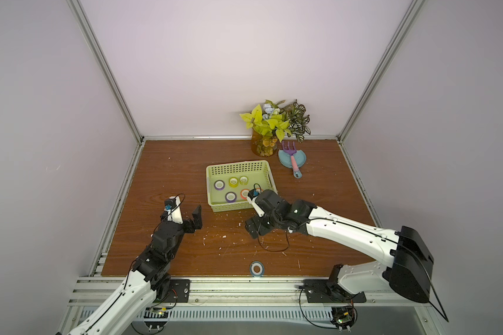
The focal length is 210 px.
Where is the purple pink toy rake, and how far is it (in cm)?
(292, 150), 116.6 cm
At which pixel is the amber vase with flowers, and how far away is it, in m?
(269, 122), 0.931 m
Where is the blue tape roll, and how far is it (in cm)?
(257, 267), 79.8 cm
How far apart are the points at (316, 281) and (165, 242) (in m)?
0.561
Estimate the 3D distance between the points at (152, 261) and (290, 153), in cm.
83.5
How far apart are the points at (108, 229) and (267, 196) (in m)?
0.766
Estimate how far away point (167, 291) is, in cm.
69.0
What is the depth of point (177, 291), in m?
0.749
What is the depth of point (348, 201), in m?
0.976
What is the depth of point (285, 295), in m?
0.744
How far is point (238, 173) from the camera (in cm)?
105.2
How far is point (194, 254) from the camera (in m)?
0.838
